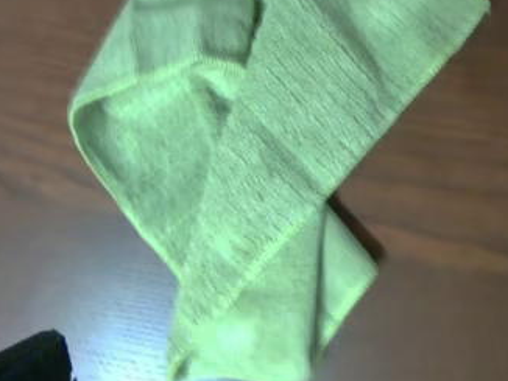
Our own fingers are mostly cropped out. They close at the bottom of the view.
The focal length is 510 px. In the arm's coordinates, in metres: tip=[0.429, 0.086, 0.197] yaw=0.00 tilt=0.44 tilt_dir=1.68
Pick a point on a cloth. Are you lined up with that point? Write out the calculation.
Cloth: at (296, 16)
Where the gripper would land: (331, 253)
Error right in the picture ≈ -0.019 m
Error up in the picture ≈ 0.130 m
Picture right, in the arm's axes = (cos(yaw), sin(yaw)) = (cos(0.00), sin(0.00)) = (1.000, 0.000)
Picture up, in the arm's axes = (-sin(yaw), cos(yaw)) = (0.000, 1.000)
Move = error right × picture right + error up × picture up = -0.019 × (1.000, 0.000) + 0.130 × (0.000, 1.000) = (-0.019, 0.130) m
Goal = tip + move = (0.429, 0.086) + (-0.019, 0.130) = (0.410, 0.216) m
Distance to move = √((-0.019)² + 0.130²) = 0.131 m
Lined up (within 0.02 m)? 0.131 ≥ 0.02, so no
